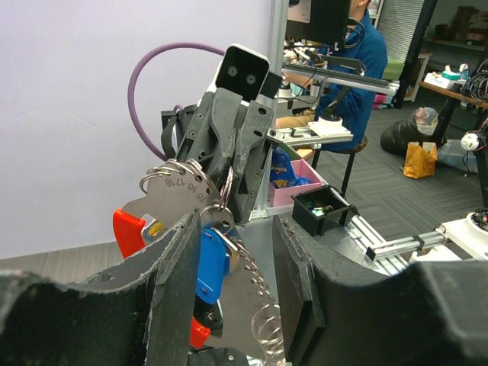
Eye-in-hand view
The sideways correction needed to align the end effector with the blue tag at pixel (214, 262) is 12 mm to the left.
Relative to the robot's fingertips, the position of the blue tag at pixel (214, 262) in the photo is lower.
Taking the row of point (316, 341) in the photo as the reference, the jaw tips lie above it.
